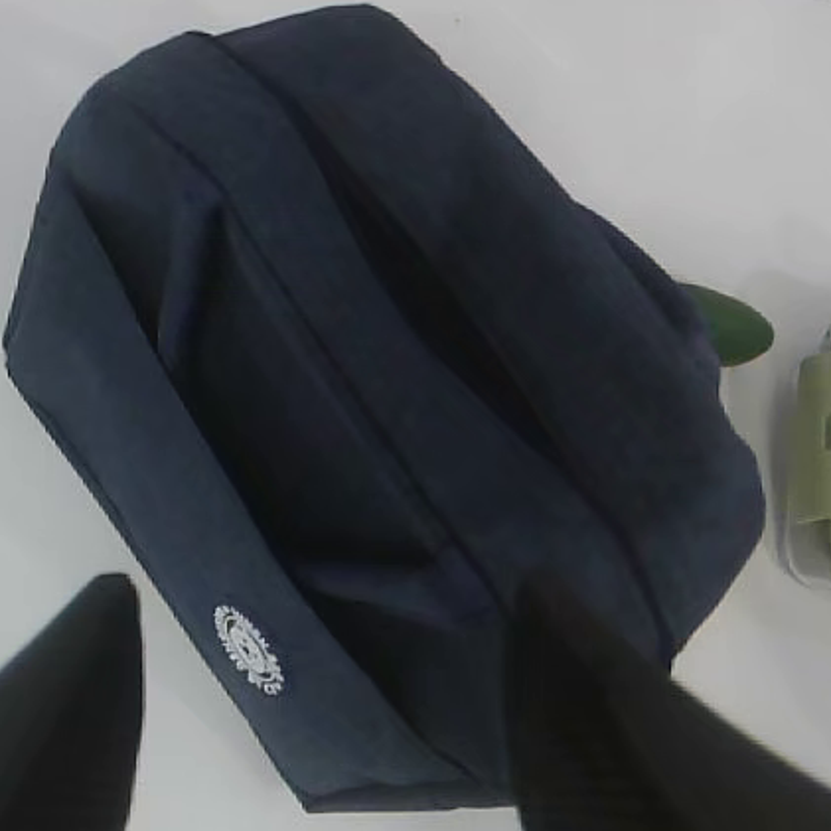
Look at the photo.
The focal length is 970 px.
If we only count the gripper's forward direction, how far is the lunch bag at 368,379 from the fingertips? 10.4 cm
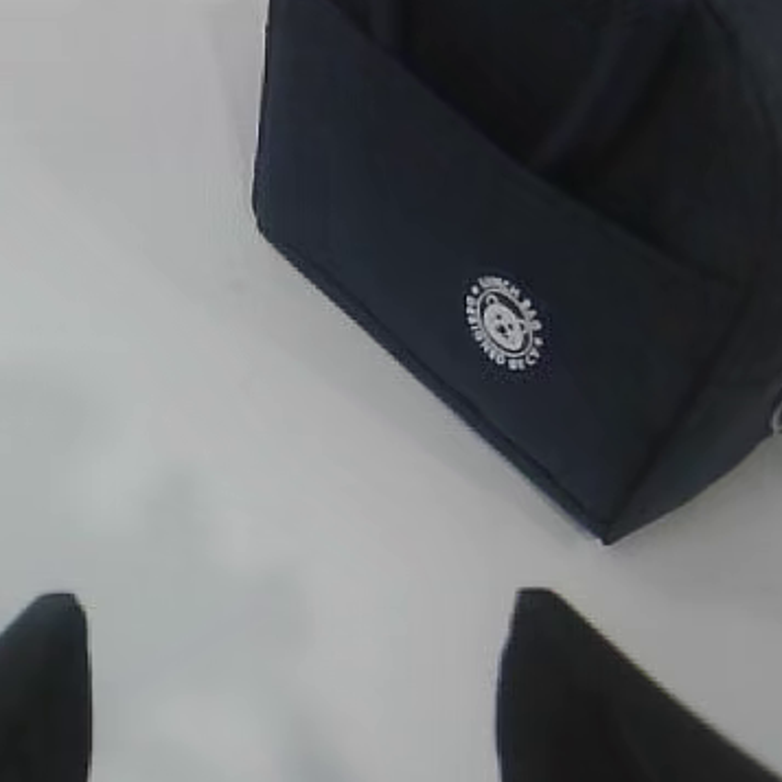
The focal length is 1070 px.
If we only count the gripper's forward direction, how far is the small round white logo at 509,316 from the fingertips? 24.2 cm
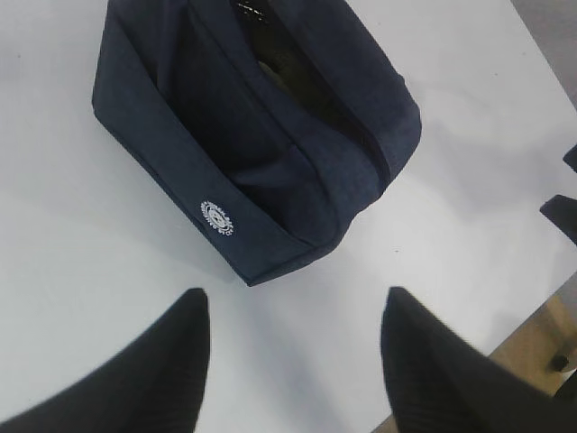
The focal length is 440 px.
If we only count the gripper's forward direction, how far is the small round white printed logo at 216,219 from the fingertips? 22.2 cm
